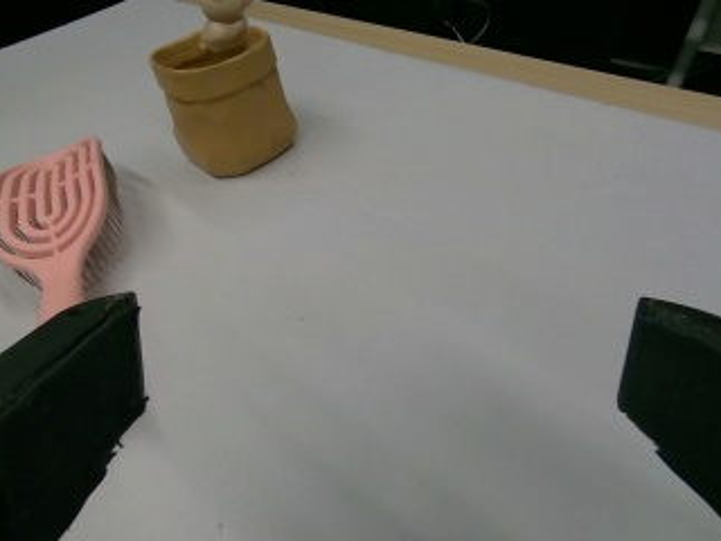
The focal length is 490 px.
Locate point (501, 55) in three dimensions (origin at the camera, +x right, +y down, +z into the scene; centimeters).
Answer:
(13.6, -20.9, 48.3)

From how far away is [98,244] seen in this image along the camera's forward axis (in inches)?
10.95

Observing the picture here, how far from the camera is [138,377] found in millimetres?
84

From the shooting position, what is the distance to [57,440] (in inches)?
2.49

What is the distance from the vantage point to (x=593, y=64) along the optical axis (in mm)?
1370

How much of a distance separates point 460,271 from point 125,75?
400 millimetres

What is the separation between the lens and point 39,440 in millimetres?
60

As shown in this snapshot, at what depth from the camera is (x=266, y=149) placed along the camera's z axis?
13.13 inches

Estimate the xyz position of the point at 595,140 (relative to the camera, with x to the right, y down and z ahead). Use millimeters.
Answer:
(156, -86, 335)

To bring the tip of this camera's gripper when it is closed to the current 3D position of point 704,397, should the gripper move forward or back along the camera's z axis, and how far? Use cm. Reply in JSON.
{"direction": "back", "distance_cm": 3.8}

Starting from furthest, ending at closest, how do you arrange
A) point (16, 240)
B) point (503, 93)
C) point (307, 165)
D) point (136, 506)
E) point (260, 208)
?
point (503, 93), point (307, 165), point (260, 208), point (16, 240), point (136, 506)

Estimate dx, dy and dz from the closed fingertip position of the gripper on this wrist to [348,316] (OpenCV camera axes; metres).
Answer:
(-0.008, 0.017, 0.132)

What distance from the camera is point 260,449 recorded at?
0.201 m

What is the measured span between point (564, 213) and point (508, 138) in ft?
0.274

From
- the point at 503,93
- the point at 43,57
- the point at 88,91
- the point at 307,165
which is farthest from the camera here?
the point at 43,57

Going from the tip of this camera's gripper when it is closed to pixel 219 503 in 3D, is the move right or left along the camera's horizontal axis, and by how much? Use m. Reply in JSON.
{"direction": "left", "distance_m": 0.057}

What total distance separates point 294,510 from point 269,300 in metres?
0.107

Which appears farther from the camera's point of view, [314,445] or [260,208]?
[260,208]

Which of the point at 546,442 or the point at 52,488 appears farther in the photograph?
the point at 546,442

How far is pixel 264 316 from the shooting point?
0.249 m

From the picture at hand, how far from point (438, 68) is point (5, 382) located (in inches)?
16.78

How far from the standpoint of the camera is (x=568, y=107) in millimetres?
369

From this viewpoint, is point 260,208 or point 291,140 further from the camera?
point 291,140

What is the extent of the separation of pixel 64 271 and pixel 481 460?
0.718 feet

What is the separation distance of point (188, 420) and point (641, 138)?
327mm

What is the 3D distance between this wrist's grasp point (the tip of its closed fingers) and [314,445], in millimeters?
112

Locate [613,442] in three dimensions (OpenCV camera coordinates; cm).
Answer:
(9.7, 6.6, 19.4)
